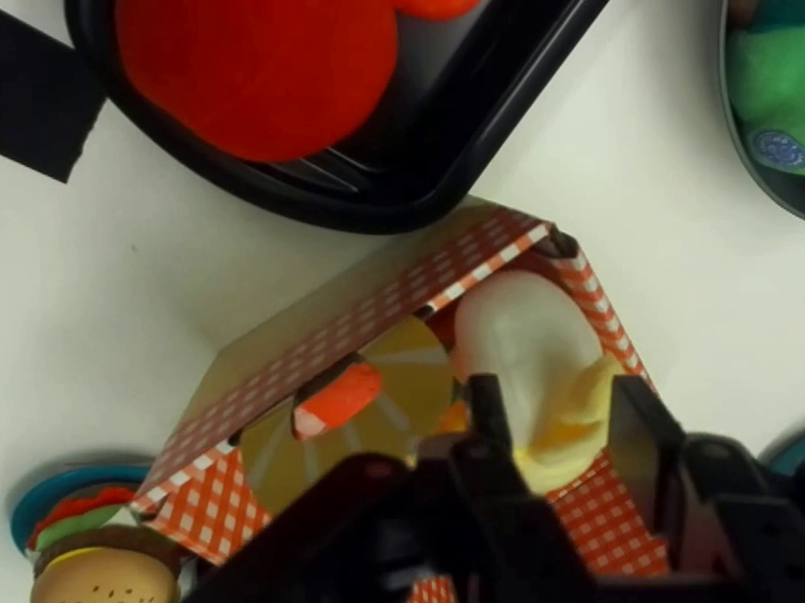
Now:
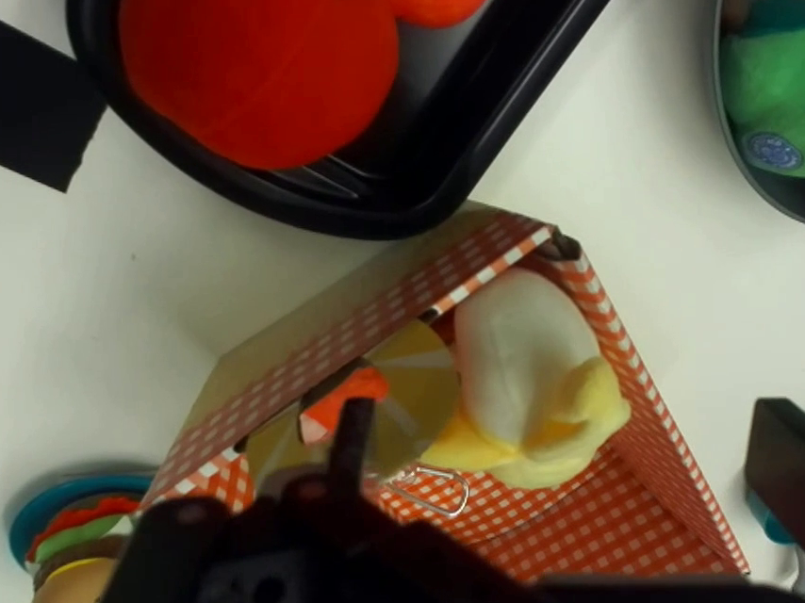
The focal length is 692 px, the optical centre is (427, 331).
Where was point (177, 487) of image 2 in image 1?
[172, 479]
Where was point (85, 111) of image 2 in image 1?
[84, 102]
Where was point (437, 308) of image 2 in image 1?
[433, 305]
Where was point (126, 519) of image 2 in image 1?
[124, 509]
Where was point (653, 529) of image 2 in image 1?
hidden
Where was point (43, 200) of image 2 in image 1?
[45, 191]
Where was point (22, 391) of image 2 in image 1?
[22, 381]
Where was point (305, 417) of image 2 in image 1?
[302, 411]
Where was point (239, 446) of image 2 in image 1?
[233, 439]
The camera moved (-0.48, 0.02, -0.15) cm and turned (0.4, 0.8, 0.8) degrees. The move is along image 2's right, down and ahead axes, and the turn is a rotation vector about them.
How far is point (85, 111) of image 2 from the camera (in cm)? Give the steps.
Same point in image 1: (84, 102)
Lens distortion: small
Without the rotation = (84, 102) rotated by (-0.4, -0.8, -0.8) degrees = (70, 111)
Parallax in x = 70 - 85 = -15 px
Pixels from centre = 70 - 427 = -357 px
Depth = (focal length * move right - pixels from centre * move ahead) / parallax = (692 * (-0.48) - (-357) * (-0.15)) / (-15) = (-332.16 - 53.55) / (-15) = -385.71 / (-15) = 25.7 cm
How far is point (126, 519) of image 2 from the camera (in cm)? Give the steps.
Same point in image 1: (124, 509)
Lens distortion: small
Without the rotation = (124, 509) rotated by (-0.4, -0.8, -0.8) degrees = (114, 520)
Parallax in x = 114 - 126 = -12 px
Pixels from centre = 114 - 427 = -313 px
Depth = (focal length * move right - pixels from centre * move ahead) / parallax = (692 * (-0.48) - (-313) * (-0.15)) / (-12) = (-332.16 - 46.95) / (-12) = -379.11 / (-12) = 31.6 cm
